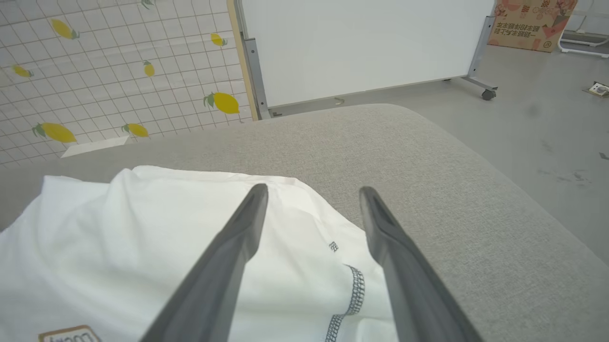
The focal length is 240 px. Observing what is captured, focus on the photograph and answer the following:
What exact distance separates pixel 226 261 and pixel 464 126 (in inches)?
50.84

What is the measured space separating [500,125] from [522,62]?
3.684 feet

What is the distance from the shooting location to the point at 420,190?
10.96 inches

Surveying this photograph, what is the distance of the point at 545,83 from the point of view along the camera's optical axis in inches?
54.35

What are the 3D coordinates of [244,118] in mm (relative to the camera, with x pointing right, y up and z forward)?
(-242, 208, 939)

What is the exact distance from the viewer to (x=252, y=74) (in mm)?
991

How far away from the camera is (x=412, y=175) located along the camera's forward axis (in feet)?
0.983

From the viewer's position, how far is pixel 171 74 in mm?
774

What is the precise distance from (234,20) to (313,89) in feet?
1.628

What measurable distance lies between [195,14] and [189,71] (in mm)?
174

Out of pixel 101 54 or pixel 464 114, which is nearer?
pixel 101 54

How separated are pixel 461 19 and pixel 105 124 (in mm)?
1599

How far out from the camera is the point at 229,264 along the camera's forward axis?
0.070 m

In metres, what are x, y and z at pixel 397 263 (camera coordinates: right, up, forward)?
(0.029, -0.029, 0.071)

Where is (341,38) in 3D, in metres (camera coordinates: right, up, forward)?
(0.164, 0.581, 1.019)

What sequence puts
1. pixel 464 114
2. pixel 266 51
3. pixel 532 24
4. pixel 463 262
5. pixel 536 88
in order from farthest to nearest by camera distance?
pixel 532 24, pixel 536 88, pixel 464 114, pixel 266 51, pixel 463 262

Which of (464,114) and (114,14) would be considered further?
(464,114)

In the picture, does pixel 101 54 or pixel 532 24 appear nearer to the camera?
pixel 101 54

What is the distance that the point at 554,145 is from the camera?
940mm

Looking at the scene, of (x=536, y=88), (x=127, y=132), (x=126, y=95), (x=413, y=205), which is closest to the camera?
(x=413, y=205)

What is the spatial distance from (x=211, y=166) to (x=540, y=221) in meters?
0.391

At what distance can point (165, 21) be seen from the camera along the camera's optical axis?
680mm

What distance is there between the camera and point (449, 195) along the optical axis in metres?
0.272
